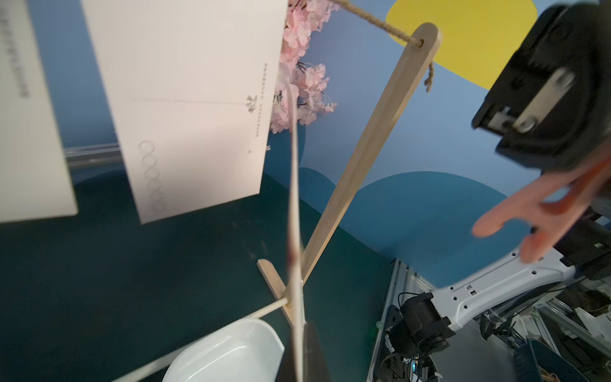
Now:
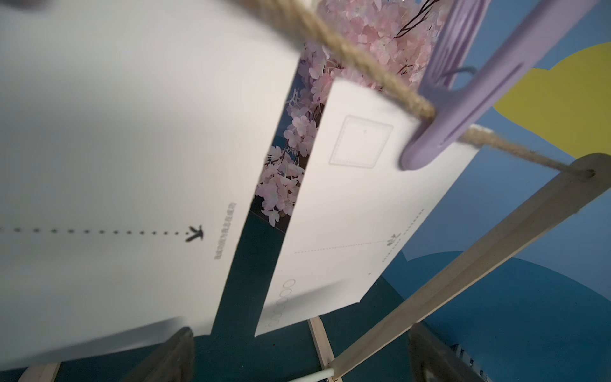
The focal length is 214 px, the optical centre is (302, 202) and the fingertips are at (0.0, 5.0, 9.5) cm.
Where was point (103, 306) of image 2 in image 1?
out of view
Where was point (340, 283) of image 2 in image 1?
[220, 158]
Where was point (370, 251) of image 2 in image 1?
[232, 117]
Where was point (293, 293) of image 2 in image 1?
[161, 163]
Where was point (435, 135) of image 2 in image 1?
out of view
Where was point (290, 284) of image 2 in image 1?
[149, 149]
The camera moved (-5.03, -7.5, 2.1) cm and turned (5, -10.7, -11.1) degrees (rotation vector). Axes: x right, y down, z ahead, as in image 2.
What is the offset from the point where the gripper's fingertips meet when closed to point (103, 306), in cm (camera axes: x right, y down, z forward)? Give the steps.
Same point in image 1: out of view, so can't triangulate
Estimated depth: about 8.0 cm
Right of the camera: about -7.5 cm
Down from the camera: about 3.6 cm
Offset = (right, down, depth) - fingertips = (-7.5, 3.6, 8.0) - (0.0, 5.0, 9.5) = (-7.5, -1.4, -1.5) cm
Between the fingers? no
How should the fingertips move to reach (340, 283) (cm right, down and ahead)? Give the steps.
Same point in image 1: (220, 158)
Lens distortion: small, but non-square pixels can throw off triangulation
Estimated depth: about 14.5 cm
Right of the camera: about 2.6 cm
Down from the camera: about 5.1 cm
Offset = (right, down, depth) - fingertips = (2.6, 5.1, 14.5) - (0.0, 5.0, 9.5) = (2.6, 0.1, 5.0) cm
Between the fingers? no
